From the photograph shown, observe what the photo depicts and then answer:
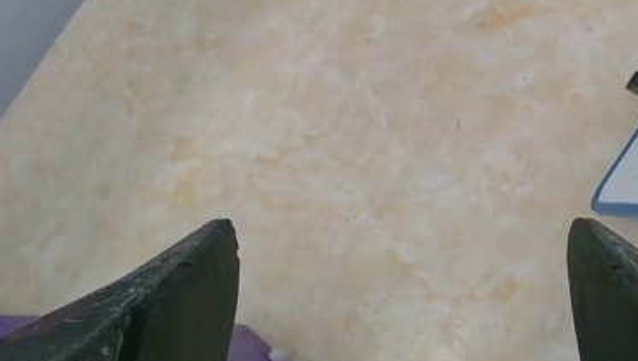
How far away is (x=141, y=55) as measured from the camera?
793 millimetres

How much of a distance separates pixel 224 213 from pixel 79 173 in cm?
21.8

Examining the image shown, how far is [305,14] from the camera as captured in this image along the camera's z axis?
2.171 feet

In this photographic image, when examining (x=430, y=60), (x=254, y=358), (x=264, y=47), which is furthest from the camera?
(x=264, y=47)

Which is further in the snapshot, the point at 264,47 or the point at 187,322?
the point at 264,47

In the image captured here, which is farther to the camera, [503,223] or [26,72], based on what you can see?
[26,72]

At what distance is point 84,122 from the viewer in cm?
80.3

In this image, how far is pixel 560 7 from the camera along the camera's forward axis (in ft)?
1.639

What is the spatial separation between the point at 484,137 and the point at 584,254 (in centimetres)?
37.3

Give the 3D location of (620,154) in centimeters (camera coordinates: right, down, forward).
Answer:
(17.3, -1.4, 40.7)

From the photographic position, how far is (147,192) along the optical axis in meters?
0.690

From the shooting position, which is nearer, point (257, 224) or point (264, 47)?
point (257, 224)

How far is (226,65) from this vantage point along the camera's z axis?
70.0cm

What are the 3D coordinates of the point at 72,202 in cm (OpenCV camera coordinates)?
(-23.4, 2.0, 75.6)

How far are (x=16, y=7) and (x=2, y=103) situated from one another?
12.0cm

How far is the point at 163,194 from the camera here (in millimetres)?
677

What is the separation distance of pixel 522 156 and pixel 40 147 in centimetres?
55.8

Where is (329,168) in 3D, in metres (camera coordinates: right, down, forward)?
(0.010, -0.010, 0.572)

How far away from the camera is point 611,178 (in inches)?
15.77

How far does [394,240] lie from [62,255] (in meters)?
0.364

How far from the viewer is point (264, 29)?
2.257 ft

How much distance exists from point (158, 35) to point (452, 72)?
371 millimetres

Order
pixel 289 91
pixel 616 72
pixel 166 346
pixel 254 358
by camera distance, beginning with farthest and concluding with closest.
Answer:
pixel 289 91 > pixel 254 358 > pixel 616 72 > pixel 166 346
